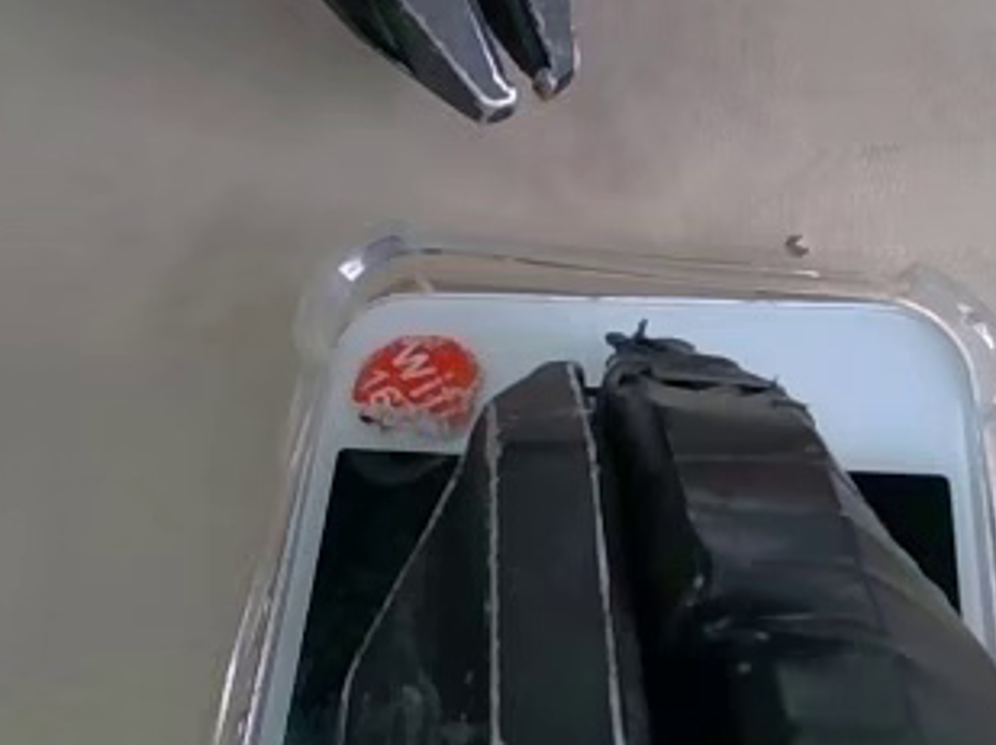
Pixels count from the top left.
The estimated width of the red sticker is 1cm.
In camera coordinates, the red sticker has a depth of 11cm.
